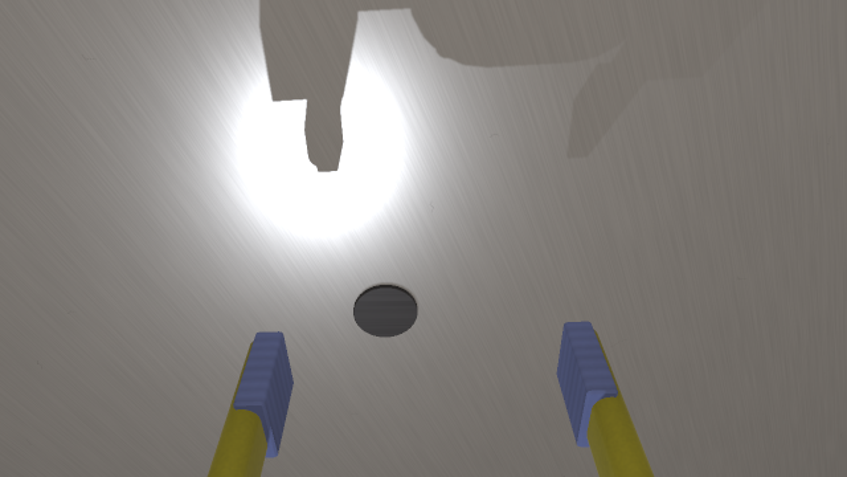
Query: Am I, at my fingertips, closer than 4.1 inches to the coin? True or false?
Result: True.
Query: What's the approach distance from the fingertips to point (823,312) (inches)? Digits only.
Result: 2.7
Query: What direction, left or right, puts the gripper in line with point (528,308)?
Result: right
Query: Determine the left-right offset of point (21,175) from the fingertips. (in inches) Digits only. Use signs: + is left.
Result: +4.7
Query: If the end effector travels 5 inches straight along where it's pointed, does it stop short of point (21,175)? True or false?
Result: False.
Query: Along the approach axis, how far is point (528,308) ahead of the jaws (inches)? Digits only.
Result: 2.6
